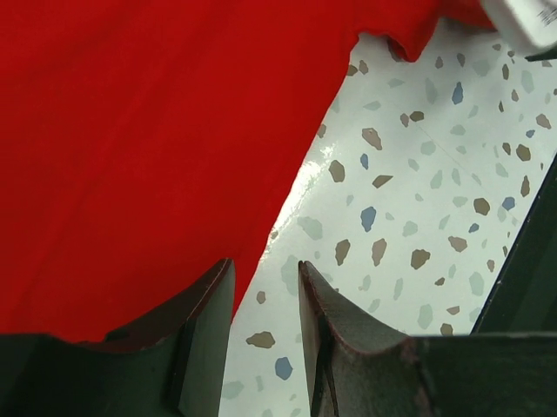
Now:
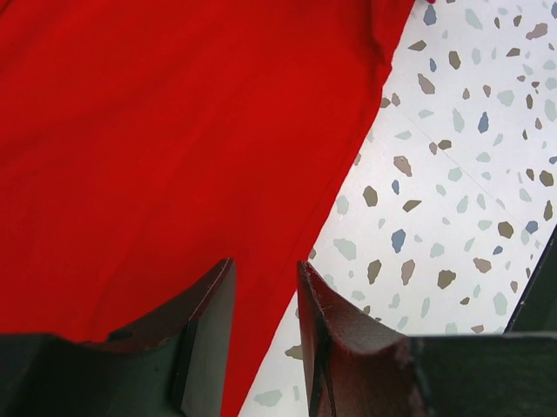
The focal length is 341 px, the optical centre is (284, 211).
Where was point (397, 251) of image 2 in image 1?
[367, 230]
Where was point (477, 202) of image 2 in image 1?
[452, 178]
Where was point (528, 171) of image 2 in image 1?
[505, 145]
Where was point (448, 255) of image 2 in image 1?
[422, 234]
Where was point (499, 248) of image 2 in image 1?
[476, 226]
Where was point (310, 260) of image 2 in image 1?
[271, 240]
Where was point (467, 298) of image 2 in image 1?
[442, 278]
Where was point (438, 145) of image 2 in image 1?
[409, 117]
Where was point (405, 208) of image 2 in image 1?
[375, 183]
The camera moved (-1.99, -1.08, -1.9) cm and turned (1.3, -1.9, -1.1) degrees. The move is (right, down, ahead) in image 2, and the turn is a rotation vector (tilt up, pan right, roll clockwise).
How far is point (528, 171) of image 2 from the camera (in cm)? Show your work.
In image 1: (505, 145)
Lens distortion: small
With the camera's turn undone = (505, 145) rotated by (-1.3, 1.9, 1.1) degrees = (522, 156)
Shift in y = 156 - 171 = -15 px
Pixels from centre = 156 - 211 = -55 px
Depth = (focal length * move down - pixels from centre * move ahead) / shift = (341 * (-1.08) - (-55) * (-1.9)) / (-15) = (-368.28 - 104.5) / (-15) = -472.78 / (-15) = 31.5 cm
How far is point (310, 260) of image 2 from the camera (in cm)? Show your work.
In image 1: (271, 240)
Lens distortion: small
With the camera's turn undone = (271, 240) rotated by (-1.3, 1.9, 1.1) degrees = (282, 248)
Shift in x = 282 - 310 = -28 px
Pixels from centre = 282 - 284 = -2 px
Depth = (focal length * move right - pixels from centre * move ahead) / shift = (341 * (-1.99) - (-2) * (-1.9)) / (-28) = (-678.59 - 3.8) / (-28) = -682.39 / (-28) = 24.4 cm
